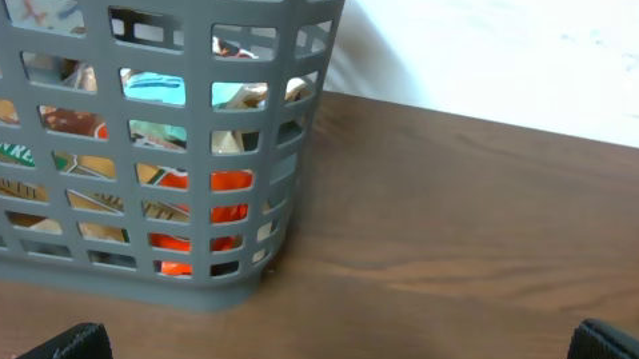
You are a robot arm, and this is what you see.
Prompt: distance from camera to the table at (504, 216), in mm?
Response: Around 430 mm.

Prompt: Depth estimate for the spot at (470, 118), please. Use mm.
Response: Around 624 mm.

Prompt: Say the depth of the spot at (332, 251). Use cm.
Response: Around 35.5 cm.

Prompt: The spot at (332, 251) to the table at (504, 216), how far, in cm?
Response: Around 19.4 cm.

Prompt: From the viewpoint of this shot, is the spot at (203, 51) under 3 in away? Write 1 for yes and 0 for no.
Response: 0

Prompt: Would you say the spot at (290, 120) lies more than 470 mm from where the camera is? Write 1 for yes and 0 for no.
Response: 0

